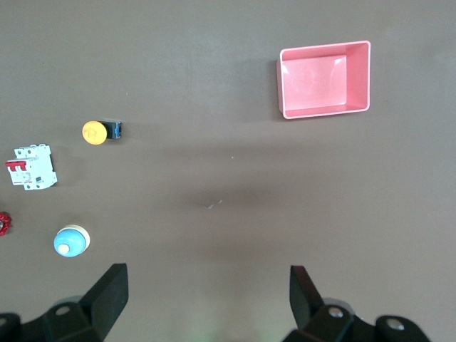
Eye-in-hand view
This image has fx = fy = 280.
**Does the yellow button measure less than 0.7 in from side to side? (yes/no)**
no

